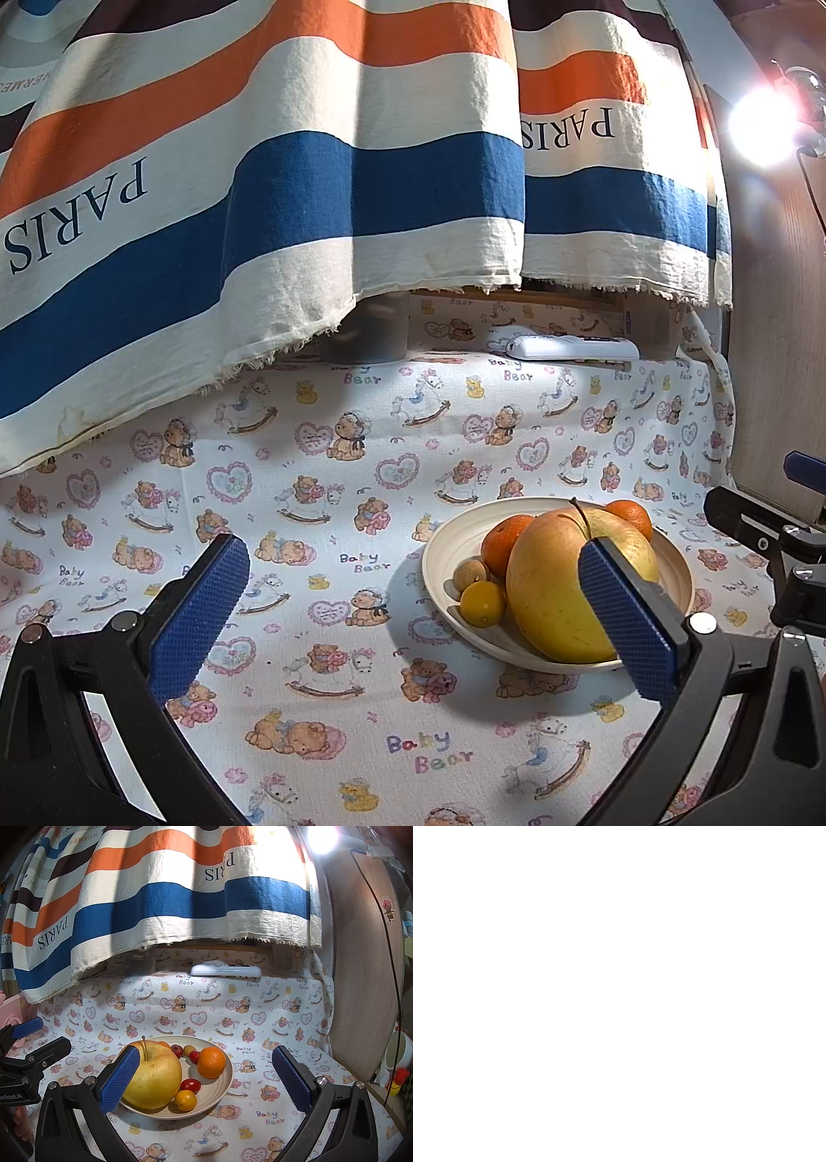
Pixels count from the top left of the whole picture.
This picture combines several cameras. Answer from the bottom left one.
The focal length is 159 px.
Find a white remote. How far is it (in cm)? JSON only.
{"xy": [226, 970], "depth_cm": 29.8}
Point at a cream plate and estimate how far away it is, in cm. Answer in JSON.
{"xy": [227, 1074], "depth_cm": 22.3}
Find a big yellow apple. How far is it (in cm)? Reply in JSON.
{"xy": [154, 1079], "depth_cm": 14.4}
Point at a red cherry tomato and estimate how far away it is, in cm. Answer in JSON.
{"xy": [190, 1085], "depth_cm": 18.8}
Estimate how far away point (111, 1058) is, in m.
0.258
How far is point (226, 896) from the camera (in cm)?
24.7
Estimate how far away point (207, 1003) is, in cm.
31.4
